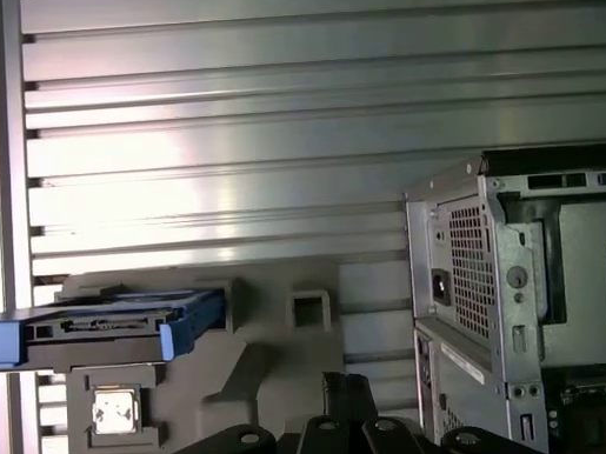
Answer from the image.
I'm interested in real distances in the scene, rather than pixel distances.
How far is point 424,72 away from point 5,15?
34.8 cm

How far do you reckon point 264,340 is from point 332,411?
24.4 cm

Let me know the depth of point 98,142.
37.8 cm

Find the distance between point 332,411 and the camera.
13.0 cm

